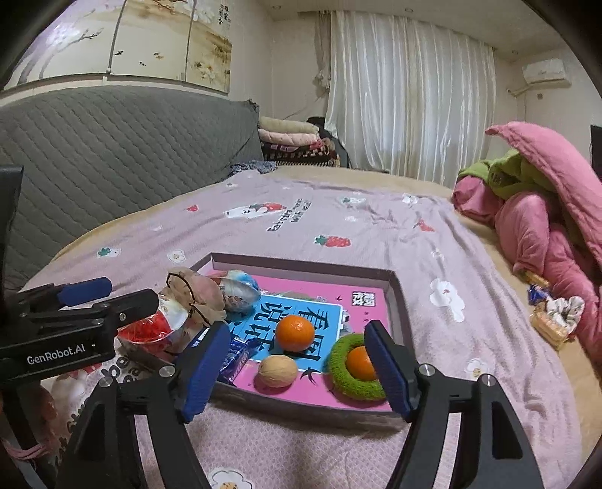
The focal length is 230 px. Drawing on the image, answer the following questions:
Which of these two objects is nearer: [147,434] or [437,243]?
[147,434]

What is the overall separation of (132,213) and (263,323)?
30.80 inches

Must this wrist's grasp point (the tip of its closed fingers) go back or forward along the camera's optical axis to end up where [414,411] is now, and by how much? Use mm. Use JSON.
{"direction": "back", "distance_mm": 71}

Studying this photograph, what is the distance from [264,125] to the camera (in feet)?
5.582

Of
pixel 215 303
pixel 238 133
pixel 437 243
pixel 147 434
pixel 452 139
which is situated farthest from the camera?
pixel 452 139

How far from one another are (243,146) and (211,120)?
15.04 inches

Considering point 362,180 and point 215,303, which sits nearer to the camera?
point 215,303

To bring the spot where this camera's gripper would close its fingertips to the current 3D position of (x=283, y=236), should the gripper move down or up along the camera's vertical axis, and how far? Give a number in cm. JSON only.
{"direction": "up", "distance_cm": 9.5}

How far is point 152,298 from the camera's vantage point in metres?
0.137

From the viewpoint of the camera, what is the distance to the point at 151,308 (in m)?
0.136

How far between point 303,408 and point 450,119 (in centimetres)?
310.3

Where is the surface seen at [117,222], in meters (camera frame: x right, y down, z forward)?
(-0.608, -0.137, 0.591)

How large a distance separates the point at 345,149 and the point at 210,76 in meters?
1.692

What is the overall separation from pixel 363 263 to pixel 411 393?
0.359 metres

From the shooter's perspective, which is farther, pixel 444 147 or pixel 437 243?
pixel 444 147

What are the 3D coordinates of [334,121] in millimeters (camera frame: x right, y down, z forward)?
(416, -1646, 2301)

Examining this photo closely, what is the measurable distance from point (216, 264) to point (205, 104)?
4.017 feet

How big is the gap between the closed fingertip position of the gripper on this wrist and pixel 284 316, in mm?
154

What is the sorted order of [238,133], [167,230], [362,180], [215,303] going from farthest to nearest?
[238,133], [362,180], [167,230], [215,303]

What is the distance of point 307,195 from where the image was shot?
0.789 m

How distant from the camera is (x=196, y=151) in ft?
3.390

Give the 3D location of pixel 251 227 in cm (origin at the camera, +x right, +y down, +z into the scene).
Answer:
(-11.2, -8.5, 53.8)

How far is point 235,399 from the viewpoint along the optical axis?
0.535 ft

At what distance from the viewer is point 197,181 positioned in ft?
3.487

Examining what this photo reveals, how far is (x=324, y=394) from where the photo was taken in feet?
0.591

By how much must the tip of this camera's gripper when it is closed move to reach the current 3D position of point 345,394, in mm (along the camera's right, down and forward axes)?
(38, 73, 39)

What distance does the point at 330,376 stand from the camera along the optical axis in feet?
0.642
